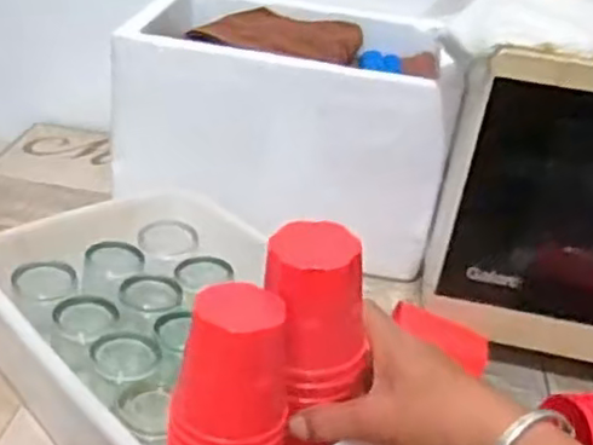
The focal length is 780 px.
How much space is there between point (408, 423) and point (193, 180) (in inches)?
15.71

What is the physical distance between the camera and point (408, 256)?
2.466 feet

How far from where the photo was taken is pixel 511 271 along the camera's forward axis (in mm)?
636

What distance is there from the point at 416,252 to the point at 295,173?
137 mm

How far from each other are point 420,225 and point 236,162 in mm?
182

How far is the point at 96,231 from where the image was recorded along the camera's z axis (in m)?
0.625

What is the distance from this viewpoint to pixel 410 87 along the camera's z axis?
686mm

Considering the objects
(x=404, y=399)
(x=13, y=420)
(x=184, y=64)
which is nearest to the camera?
(x=404, y=399)

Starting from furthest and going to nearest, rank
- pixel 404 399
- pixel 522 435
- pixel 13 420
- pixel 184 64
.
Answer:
pixel 184 64 > pixel 13 420 > pixel 404 399 > pixel 522 435

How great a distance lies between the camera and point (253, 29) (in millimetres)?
796

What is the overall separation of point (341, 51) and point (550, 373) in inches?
13.95

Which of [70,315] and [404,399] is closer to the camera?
[404,399]

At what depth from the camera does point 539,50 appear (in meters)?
0.548

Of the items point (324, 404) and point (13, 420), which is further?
point (13, 420)

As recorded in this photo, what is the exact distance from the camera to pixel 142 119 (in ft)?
2.377

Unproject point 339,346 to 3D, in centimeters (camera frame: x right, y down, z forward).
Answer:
(2.4, 7.0, 43.9)

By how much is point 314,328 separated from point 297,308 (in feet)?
0.053

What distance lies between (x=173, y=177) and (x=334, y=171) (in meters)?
0.153

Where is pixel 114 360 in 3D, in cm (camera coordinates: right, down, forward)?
(-12.9, 9.8, 54.7)

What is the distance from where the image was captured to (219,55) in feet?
2.307

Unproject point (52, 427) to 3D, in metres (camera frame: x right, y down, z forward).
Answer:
(-0.175, 0.147, 0.551)

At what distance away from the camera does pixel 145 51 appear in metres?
0.703

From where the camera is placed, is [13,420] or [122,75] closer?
[13,420]
